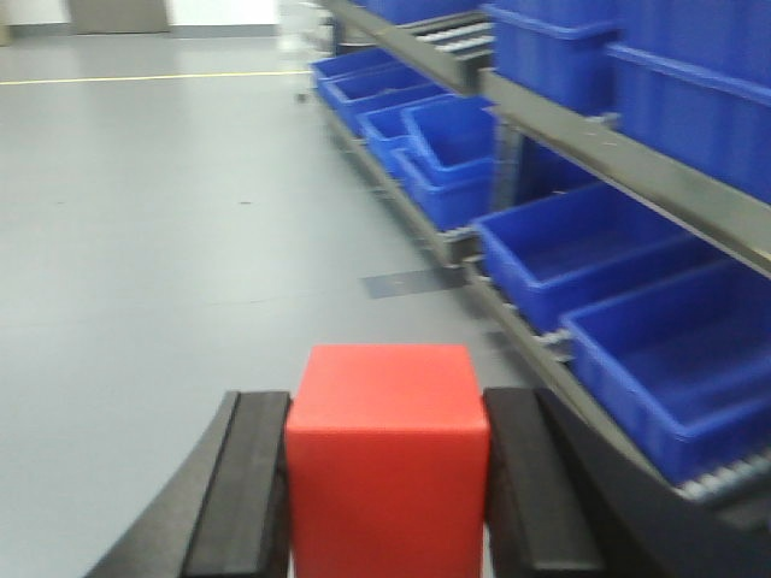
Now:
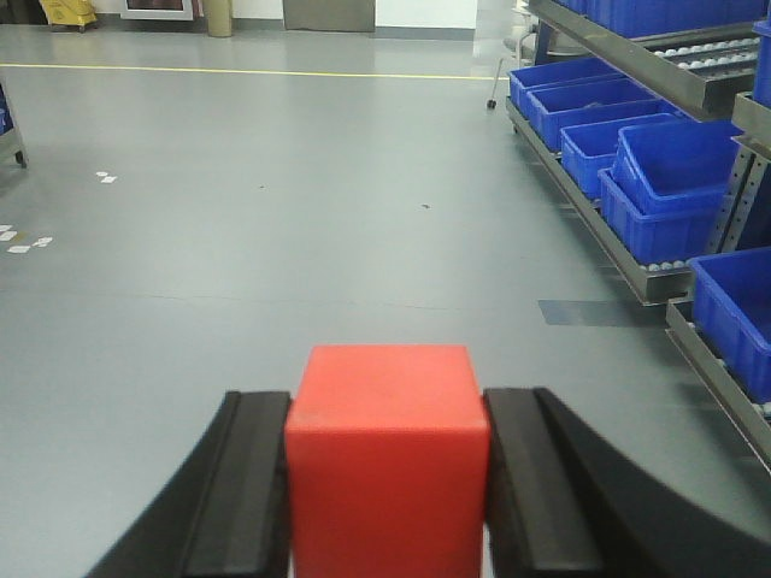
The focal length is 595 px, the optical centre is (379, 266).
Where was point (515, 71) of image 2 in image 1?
[315, 64]
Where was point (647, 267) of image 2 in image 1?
[447, 234]
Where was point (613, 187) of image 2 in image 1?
[410, 165]
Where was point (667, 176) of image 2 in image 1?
[451, 150]
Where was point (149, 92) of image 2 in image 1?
out of view
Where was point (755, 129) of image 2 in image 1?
[505, 99]
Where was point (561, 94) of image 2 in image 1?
[357, 83]
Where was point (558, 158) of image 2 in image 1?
[365, 143]
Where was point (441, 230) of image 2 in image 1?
[263, 226]
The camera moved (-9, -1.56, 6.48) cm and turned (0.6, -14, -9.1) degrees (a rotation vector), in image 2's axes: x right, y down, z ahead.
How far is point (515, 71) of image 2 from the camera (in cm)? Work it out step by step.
Match in image 1: (315, 64)
Lens distortion: small
Corrected for the turn = (315, 64) rotated by (-0.6, 14, 9.1) degrees = (493, 73)
Disparity in x = 493 - 515 = -22 px
Pixels from centre = 493 - 379 = 114 px
Depth = (focal length * move right - pixels from centre * move ahead) / disparity = (595 * (-9) - 114 * 6.48) / (-22) = (-5355 - 738.72) / (-22) = -6093.72 / (-22) = 277.0 cm
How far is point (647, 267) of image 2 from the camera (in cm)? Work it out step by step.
Match in image 1: (447, 234)
Lens distortion: small
Corrected for the turn = (447, 234) rotated by (-0.6, 14, 9.1) degrees = (605, 262)
Disparity in x = 605 - 647 = -42 px
Pixels from centre = 605 - 379 = 226 px
Depth = (focal length * move right - pixels from centre * move ahead) / disparity = (595 * (-9) - 226 * 6.48) / (-42) = (-5355 - 1464.48) / (-42) = -6819.48 / (-42) = 162.4 cm
